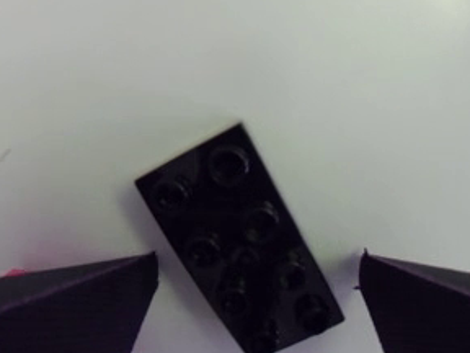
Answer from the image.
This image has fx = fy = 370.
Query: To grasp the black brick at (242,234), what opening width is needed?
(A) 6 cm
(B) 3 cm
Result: (B) 3 cm
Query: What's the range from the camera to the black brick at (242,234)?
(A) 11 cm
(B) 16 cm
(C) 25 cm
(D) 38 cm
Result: (A) 11 cm
